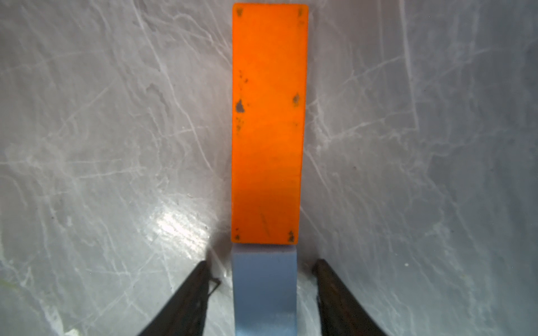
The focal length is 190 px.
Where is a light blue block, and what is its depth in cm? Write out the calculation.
Position in the image: (264, 265)
Opposite edges: (233, 289), (296, 289)
Span in pixels = 296 - 233 = 63 px
Physical span ~ 2.8 cm
Distance from the camera = focal length * physical span / span in pixels = 190 * 2.8 / 63 = 8.4 cm
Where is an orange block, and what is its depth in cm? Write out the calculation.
Position in the image: (269, 27)
Opposite edges: (232, 123), (304, 124)
Span in pixels = sqrt((304 - 232)**2 + (124 - 123)**2) = 72 px
Physical span ~ 2.9 cm
Distance from the camera = focal length * physical span / span in pixels = 190 * 2.9 / 72 = 7.7 cm
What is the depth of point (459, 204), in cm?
9.4
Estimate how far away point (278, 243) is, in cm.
8.2
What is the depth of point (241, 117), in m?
0.075
